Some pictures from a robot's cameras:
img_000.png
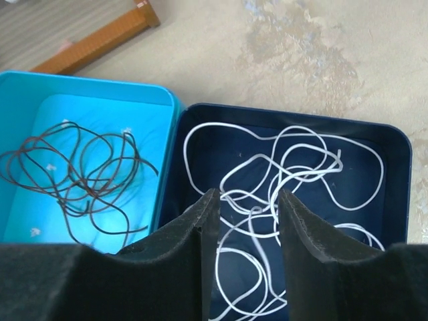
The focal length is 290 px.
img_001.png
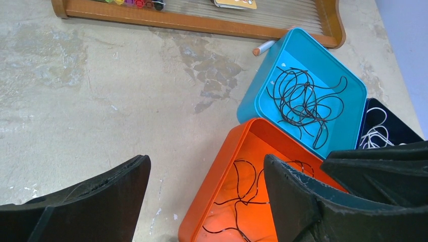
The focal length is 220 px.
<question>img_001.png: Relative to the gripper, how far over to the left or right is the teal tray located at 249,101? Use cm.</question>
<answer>right 5.4 cm</answer>
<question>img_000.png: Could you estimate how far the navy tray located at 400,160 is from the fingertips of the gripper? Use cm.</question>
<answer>14.8 cm</answer>
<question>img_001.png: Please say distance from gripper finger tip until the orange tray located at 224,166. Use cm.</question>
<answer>11.6 cm</answer>
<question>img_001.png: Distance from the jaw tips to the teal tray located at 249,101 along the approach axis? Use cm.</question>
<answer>15.1 cm</answer>
